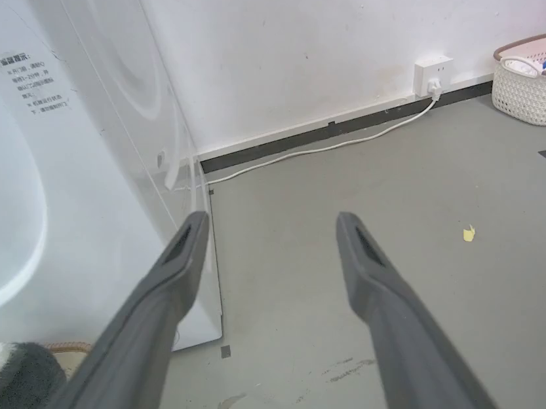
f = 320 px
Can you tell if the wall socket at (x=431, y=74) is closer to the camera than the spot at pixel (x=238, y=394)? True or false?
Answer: False.
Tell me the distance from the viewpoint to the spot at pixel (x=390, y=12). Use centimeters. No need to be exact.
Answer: Around 78 centimeters.
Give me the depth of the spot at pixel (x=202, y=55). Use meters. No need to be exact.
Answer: Around 0.76 meters.
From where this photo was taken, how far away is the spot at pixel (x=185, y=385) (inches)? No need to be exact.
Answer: Around 20 inches.
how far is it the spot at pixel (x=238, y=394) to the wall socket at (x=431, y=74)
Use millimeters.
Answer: Around 894 millimeters.
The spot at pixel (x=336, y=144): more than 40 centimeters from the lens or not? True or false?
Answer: True.
